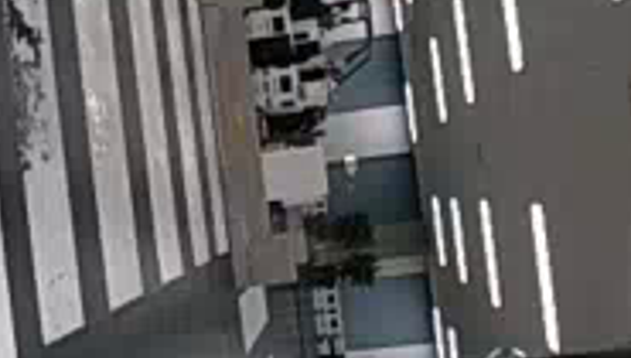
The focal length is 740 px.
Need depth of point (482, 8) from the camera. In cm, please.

The camera is 791.9 cm from point (482, 8).

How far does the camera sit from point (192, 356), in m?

Approximately 4.713 m.

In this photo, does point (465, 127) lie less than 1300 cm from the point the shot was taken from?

Yes.

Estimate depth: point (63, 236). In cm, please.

Around 277.5 cm.

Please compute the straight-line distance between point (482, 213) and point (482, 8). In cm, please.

approx 247.6 cm

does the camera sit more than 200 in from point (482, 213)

Yes.

